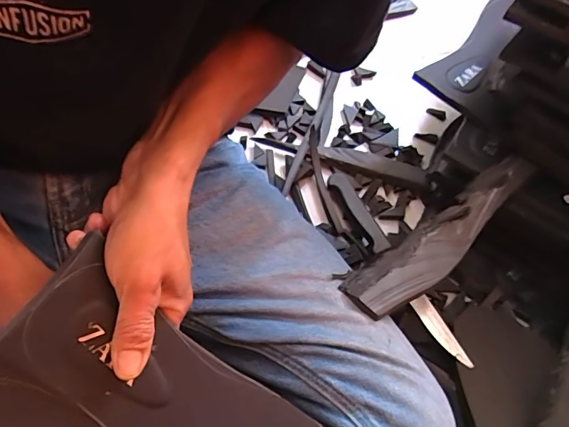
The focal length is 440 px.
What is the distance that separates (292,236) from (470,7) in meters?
0.943

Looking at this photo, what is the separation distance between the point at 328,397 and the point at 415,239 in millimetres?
169

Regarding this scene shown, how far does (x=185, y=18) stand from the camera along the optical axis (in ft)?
1.060

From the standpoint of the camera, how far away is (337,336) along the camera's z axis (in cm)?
35.1

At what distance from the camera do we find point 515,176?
49.3 centimetres

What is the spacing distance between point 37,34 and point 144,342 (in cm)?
17.5

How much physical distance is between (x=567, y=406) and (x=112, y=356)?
375 mm

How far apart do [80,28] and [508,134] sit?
43.9 cm

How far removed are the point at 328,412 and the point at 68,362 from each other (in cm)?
18.7

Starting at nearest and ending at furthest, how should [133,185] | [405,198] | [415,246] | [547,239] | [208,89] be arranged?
1. [133,185]
2. [208,89]
3. [415,246]
4. [547,239]
5. [405,198]

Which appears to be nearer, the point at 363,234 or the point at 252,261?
the point at 252,261

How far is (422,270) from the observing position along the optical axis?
0.397m

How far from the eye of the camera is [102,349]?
0.831ft

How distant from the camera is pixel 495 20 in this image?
608 millimetres

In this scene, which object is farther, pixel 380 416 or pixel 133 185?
pixel 380 416

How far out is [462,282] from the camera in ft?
1.726

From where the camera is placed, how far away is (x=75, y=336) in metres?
0.245

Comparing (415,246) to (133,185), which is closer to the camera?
(133,185)

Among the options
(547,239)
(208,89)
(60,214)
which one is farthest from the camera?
(547,239)

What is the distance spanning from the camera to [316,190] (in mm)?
573

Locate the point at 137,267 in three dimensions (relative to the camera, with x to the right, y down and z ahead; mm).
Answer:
(-83, 31, 243)

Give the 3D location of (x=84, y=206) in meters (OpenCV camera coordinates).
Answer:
(-0.163, -0.005, 0.348)

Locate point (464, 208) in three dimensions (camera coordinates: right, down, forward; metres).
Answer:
(0.174, -0.005, 0.447)
